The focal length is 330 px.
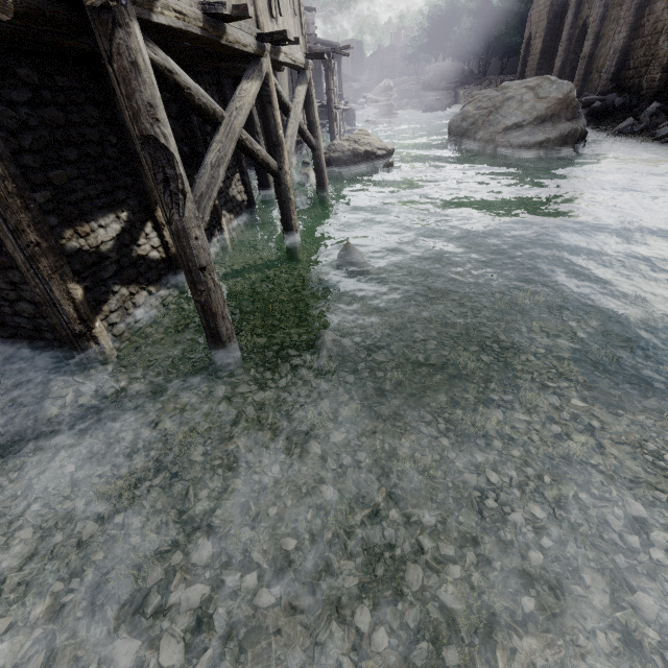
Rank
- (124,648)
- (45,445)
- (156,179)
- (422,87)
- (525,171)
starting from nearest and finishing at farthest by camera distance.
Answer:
(124,648) < (156,179) < (45,445) < (525,171) < (422,87)

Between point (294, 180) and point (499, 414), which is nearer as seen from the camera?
point (499, 414)

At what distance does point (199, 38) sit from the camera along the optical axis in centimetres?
478

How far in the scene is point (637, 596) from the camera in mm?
2916

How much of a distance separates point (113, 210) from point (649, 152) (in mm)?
20291

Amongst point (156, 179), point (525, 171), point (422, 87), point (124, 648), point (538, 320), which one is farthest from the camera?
point (422, 87)

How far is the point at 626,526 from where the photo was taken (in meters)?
3.40

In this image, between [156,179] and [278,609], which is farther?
[156,179]

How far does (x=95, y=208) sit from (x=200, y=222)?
2446 millimetres

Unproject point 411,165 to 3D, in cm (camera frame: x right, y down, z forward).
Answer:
(432, -937, 1856)

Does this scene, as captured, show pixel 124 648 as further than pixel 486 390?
No

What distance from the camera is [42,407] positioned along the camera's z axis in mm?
4863

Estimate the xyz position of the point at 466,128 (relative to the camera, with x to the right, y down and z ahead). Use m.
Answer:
(7.74, -12.02, 19.58)

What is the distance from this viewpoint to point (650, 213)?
10070 millimetres

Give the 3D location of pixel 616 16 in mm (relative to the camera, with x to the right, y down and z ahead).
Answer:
(18108, -20384, 21422)

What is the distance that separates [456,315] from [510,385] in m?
2.00

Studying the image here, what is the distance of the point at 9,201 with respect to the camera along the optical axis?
14.1ft

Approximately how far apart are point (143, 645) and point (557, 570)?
3713 mm

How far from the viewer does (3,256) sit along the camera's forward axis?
471cm

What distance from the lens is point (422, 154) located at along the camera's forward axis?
20.9 metres

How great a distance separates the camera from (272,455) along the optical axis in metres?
4.23

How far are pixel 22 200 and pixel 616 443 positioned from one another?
824cm

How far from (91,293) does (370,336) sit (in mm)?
4737
